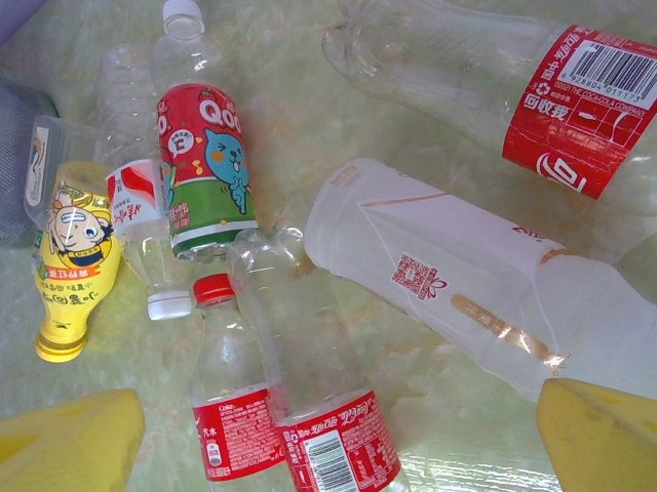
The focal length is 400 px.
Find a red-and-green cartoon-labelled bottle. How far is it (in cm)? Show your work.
Position in the image: (208, 199)
Endpoints: (193, 84), (217, 256)
Size in pixels = √((217 − 193)² + (256 − 84)²) = 174 px
True size ≈ 12.5 cm
Depth = focal length × true size ÷ size in pixels = 400 × 12.5 ÷ 174 = 28.7 cm
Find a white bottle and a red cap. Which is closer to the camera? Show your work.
White bottle: at (537, 312), depth ≈ 15.6 cm
Red cap: at (213, 287), depth ≈ 28.1 cm
Comparison: 15.6 < 28.1
Closer to the camera: white bottle
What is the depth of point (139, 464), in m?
0.381
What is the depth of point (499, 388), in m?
0.220
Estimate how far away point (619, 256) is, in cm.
19.4
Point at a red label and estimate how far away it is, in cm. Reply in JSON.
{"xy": [587, 107], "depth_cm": 15.2}
